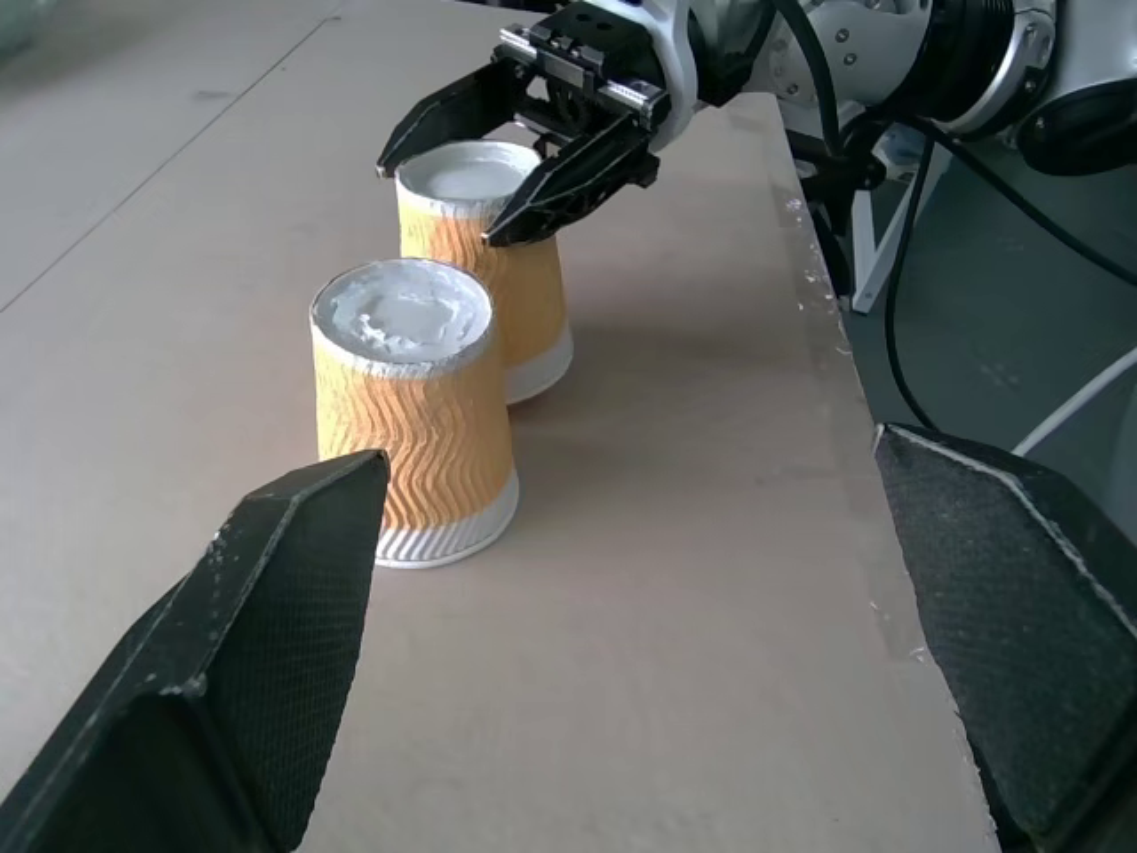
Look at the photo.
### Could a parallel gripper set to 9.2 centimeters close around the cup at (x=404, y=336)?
yep

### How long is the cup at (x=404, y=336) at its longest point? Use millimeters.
103 millimeters

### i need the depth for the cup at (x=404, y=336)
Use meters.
0.206 meters

